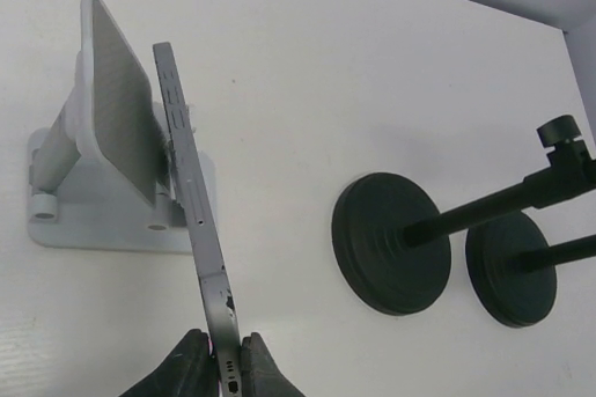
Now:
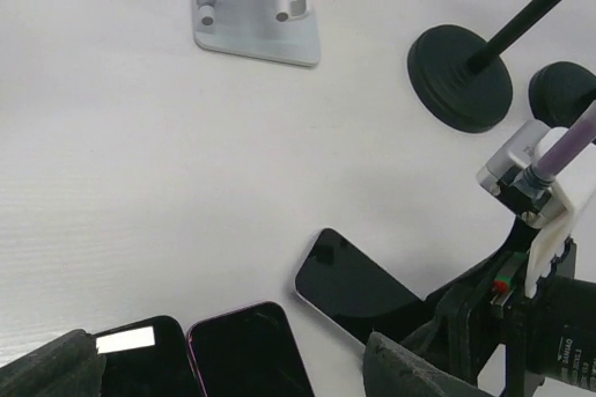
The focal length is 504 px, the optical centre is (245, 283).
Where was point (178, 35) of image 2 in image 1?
[7, 229]
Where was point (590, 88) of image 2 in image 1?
[534, 247]
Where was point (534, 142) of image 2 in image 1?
moved
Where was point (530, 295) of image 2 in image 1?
moved
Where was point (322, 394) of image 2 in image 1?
out of view
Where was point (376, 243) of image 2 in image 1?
out of view
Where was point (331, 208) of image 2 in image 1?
out of view
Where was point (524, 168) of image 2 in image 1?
moved
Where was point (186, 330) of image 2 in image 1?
out of view
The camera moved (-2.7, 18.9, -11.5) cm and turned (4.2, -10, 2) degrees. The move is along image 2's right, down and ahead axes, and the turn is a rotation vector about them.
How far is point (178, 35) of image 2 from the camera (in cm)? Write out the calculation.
Match in image 1: (7, 229)
Lens distortion: small
Without the rotation = (7, 229) rotated by (-4.2, 10, -2) degrees = (107, 275)
Parallax in y = 275 - 35 = 240 px
Pixels from centre = 275 - 283 = -8 px
Depth = (focal length × move down - pixels from centre × move ahead) / parallax = (504 × 18.9 - (-8) × (-11.5)) / 240 = (9525.6 - 92) / 240 = 9433.6 / 240 = 39.3 cm
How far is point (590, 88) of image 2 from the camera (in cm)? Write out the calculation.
Match in image 1: (534, 247)
Lens distortion: small
Without the rotation = (534, 247) rotated by (-4.2, 10, -2) degrees = (663, 269)
Parallax in y = 269 - 88 = 181 px
Pixels from centre = 269 - 283 = -14 px
Depth = (focal length × move down - pixels from centre × move ahead) / parallax = (504 × 18.9 - (-14) × (-11.5)) / 181 = (9525.6 - 161) / 181 = 9364.6 / 181 = 51.7 cm
